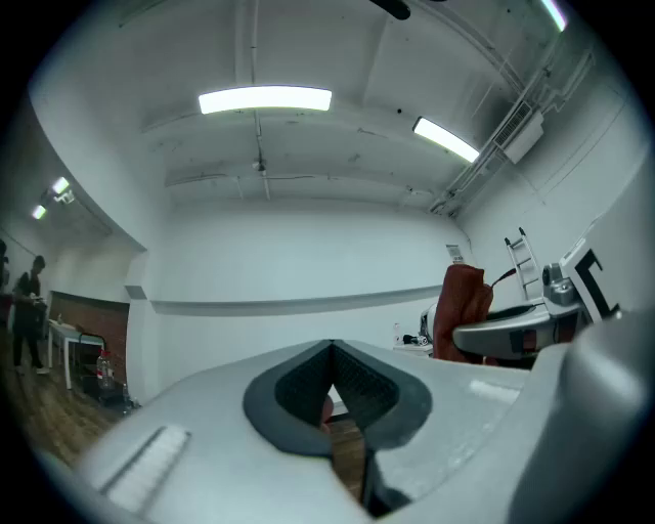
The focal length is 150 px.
depth to the spot at pixel (431,224) = 8.3ft
the spot at pixel (337,231) depth from viewpoint = 6.7ft
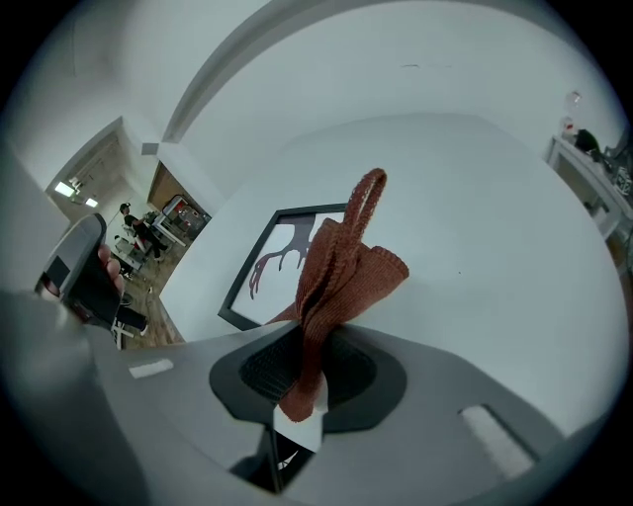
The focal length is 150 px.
depth to the spot at pixel (413,258) = 0.5ft
the spot at pixel (425,128) depth from viewpoint = 1.1ft
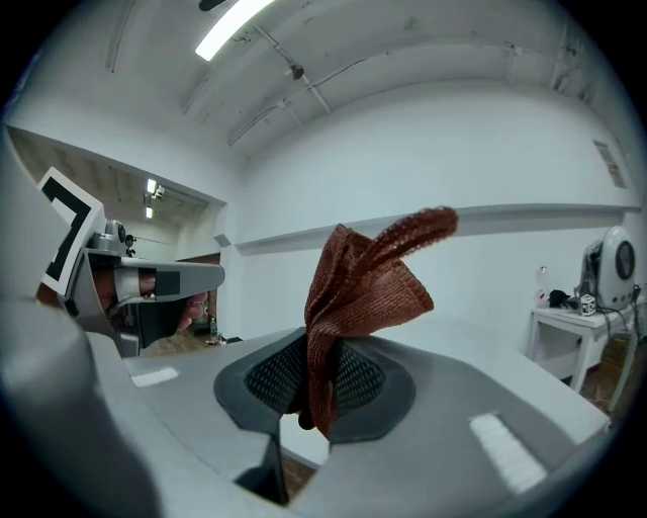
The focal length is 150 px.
depth to the spot at pixel (320,206) = 4.2ft
the spot at pixel (293,164) depth from viewpoint = 5.1ft
